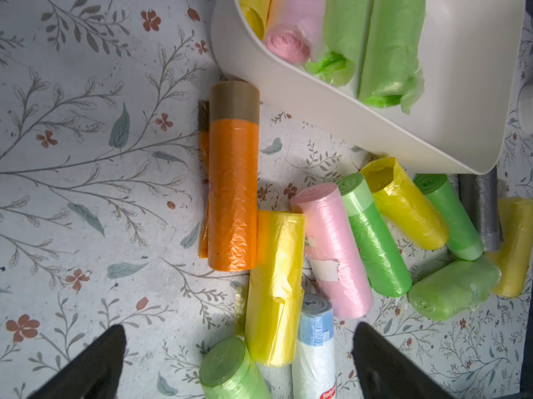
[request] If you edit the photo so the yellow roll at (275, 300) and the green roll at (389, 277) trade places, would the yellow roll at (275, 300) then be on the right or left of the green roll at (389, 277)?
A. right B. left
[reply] A. right
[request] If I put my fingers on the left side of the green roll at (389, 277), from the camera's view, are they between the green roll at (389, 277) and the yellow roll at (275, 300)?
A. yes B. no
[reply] A. yes
